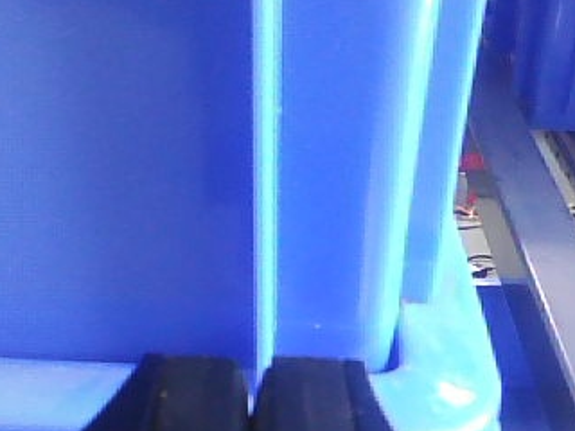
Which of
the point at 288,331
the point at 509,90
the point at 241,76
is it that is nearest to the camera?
the point at 241,76

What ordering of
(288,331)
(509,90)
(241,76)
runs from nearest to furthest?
(241,76), (288,331), (509,90)

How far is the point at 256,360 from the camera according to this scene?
0.19 metres

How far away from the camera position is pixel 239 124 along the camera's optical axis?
162 mm

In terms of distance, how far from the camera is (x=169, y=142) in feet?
0.55

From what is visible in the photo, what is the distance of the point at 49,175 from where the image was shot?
0.559 ft

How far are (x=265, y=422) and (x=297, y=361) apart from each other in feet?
0.04

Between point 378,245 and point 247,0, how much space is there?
60 mm

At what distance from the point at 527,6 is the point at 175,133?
512 millimetres

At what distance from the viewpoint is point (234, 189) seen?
17.0 centimetres

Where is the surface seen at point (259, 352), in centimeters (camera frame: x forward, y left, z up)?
(18.9, 0.6, -2.9)

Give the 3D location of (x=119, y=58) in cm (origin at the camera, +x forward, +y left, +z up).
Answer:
(15.8, 3.0, 2.8)

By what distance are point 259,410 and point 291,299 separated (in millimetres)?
89

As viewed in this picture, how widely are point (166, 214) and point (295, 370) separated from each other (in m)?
0.07

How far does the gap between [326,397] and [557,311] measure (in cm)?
36.8

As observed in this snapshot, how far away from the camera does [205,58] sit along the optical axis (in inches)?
6.19

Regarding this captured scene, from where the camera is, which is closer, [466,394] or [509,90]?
[466,394]

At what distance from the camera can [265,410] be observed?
0.10m

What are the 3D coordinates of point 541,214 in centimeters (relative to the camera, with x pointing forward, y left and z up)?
(53.0, -14.8, 0.0)

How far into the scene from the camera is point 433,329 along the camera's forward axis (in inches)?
7.99

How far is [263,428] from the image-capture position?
0.10 meters

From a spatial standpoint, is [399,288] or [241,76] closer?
[241,76]
